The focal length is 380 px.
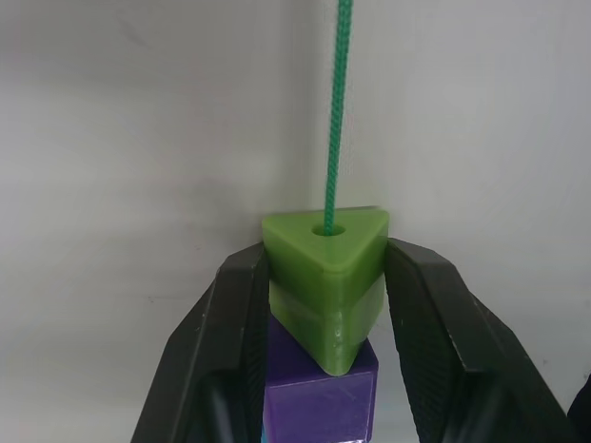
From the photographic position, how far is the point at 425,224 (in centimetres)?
10.4

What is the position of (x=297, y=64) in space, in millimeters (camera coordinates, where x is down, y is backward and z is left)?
(-34, -80, 0)

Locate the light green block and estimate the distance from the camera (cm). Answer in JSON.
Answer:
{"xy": [328, 279], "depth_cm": 7.7}

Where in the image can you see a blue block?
(275, 441)

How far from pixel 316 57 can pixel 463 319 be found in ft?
0.196

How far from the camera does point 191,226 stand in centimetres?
9.7

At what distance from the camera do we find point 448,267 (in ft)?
0.248

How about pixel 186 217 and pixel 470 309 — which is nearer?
pixel 470 309

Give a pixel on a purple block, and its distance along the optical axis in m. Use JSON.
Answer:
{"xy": [320, 396], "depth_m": 0.096}

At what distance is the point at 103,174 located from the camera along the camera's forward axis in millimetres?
88

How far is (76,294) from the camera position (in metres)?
0.104

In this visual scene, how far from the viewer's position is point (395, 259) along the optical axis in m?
0.087

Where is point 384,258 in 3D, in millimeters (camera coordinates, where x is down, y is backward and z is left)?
(9, -92, -22)

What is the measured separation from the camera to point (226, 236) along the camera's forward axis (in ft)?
0.328

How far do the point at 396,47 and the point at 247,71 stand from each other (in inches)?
1.28

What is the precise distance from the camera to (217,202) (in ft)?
0.312

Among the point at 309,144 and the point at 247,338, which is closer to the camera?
the point at 247,338

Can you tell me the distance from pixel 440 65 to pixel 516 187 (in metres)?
0.041

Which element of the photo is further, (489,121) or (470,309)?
(489,121)
